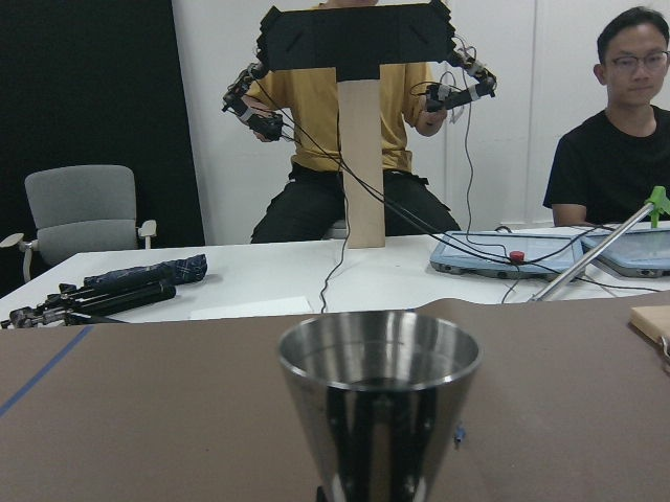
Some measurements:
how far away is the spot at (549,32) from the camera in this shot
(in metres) 2.292 metres.
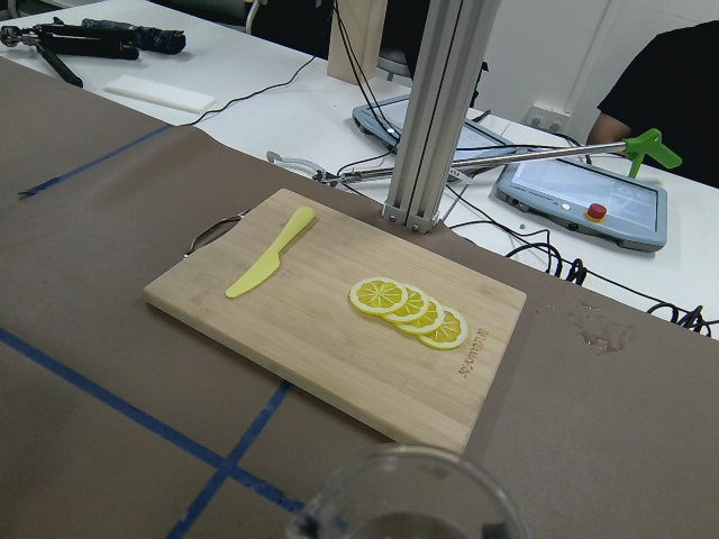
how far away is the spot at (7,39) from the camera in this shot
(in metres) 1.100 metres.
